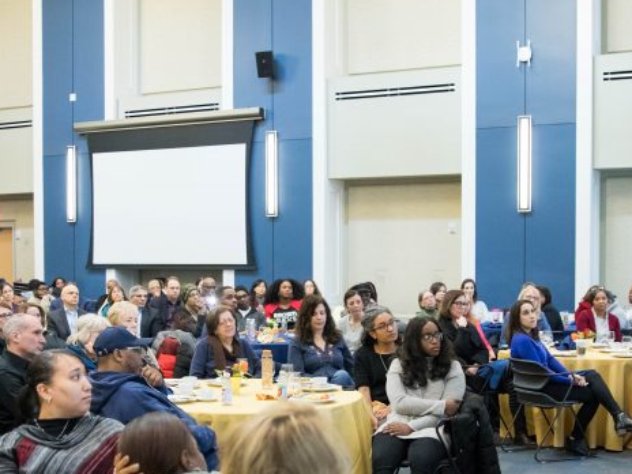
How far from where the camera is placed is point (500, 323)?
434 inches

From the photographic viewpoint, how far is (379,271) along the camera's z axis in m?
13.9

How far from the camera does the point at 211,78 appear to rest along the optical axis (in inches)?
586

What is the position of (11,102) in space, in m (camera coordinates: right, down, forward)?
(-5.05, -2.21, 16.38)

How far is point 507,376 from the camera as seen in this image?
7.62 meters

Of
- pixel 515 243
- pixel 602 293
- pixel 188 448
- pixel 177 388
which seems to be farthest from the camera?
pixel 515 243

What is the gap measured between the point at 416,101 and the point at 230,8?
3084 millimetres

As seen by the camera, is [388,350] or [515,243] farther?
[515,243]

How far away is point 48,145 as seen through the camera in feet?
50.5

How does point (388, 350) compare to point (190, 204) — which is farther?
point (190, 204)

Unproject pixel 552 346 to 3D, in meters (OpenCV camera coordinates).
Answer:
(2.08, 0.97, 8.63)

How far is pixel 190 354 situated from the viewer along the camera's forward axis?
7424 millimetres

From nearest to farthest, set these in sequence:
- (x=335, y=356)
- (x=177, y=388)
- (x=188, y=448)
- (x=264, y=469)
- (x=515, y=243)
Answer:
(x=264, y=469) → (x=188, y=448) → (x=177, y=388) → (x=335, y=356) → (x=515, y=243)

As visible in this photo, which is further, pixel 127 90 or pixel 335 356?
pixel 127 90

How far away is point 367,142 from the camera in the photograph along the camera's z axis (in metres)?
13.4

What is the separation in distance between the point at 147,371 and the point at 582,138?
8248mm

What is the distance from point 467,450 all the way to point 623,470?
220cm

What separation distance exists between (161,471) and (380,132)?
36.5 ft

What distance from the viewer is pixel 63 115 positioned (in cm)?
1532

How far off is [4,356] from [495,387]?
386 cm

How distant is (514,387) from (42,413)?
4.76 m

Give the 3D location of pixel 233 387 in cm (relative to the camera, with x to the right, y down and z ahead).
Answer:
(-51, 93, 597)

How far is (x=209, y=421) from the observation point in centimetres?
510
